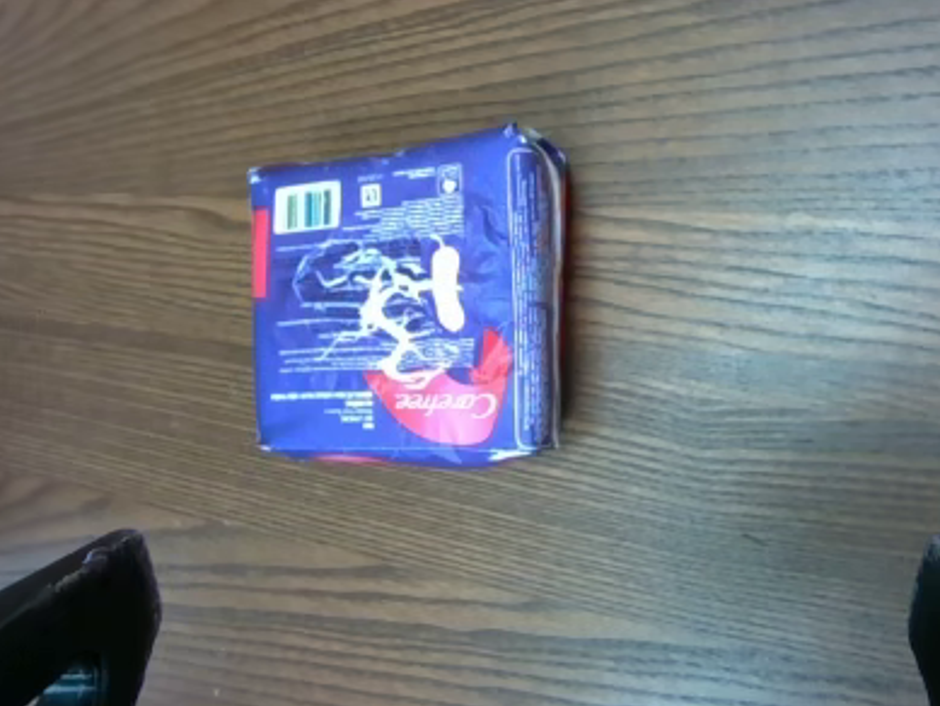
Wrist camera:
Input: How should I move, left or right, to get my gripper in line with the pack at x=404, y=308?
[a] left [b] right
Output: a
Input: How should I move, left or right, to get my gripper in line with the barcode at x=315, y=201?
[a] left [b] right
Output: a
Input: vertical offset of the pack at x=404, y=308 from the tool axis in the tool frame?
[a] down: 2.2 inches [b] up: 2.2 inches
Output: a
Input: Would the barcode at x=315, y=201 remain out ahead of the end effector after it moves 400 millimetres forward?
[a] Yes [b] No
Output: b
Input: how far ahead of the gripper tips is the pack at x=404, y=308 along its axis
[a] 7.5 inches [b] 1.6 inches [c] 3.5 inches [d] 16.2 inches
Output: a
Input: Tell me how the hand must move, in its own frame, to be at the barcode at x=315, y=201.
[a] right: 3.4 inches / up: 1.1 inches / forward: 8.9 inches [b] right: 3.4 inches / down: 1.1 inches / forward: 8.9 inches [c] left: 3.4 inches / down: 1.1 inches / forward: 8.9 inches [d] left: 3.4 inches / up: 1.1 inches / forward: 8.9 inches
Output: c
